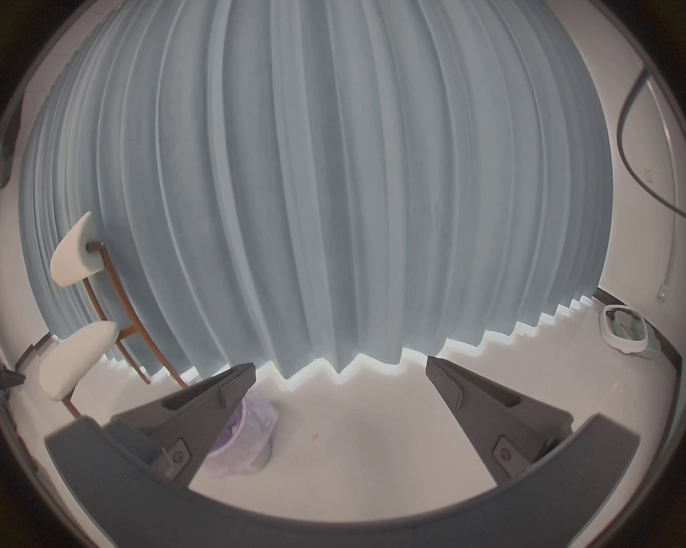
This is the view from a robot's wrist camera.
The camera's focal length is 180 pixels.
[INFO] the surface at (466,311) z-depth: 26.2 inches.
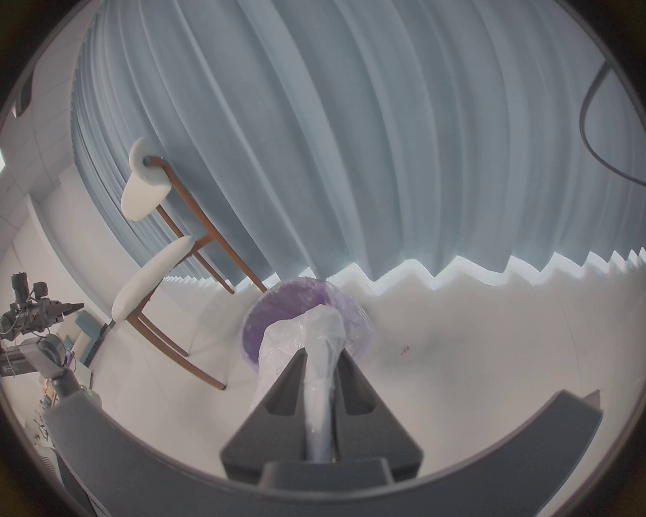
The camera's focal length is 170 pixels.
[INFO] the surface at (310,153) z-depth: 17.6 inches.
